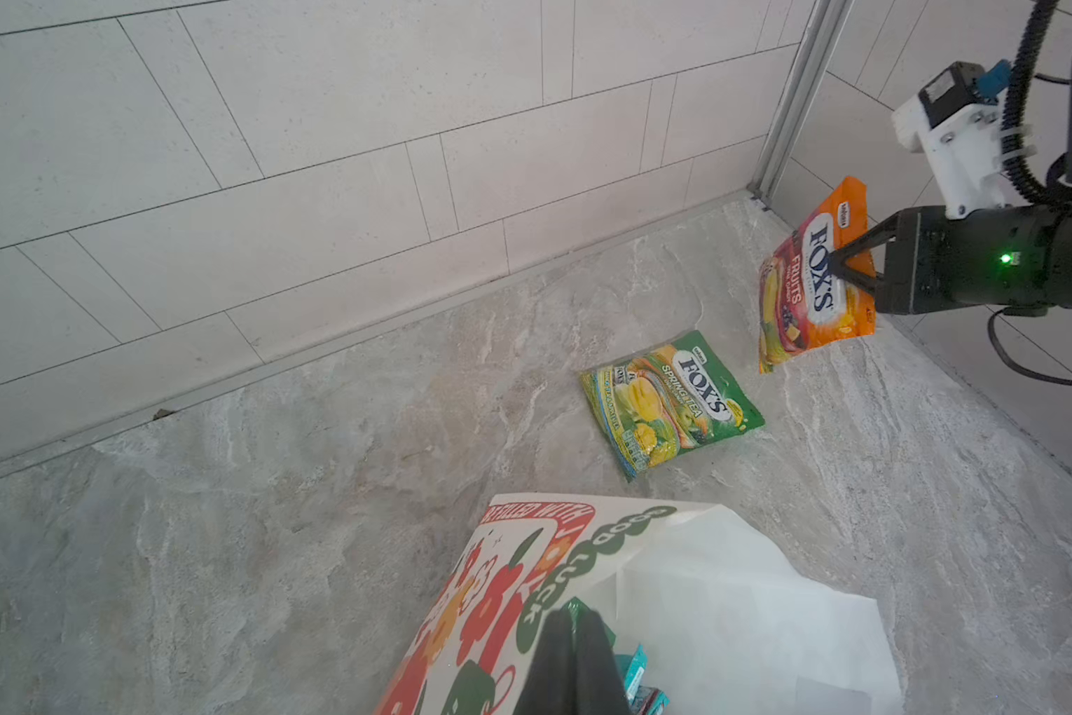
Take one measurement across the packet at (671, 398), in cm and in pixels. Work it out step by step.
True size ≈ 11.9 cm
Edge pixels: (651, 350), (692, 449)
Size in pixels = sqrt((692 - 651)^2 + (449 - 350)^2) = 107 px
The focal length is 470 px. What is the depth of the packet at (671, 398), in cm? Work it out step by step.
Distance from the camera = focal length * true size / size in pixels = 470 * 11.9 / 107 = 52.3 cm
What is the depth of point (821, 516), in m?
0.47
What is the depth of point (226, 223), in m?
0.46
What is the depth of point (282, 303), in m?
0.54
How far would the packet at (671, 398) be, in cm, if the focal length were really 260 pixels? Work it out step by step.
Distance from the camera = focal length * true size / size in pixels = 260 * 11.9 / 107 = 28.9 cm
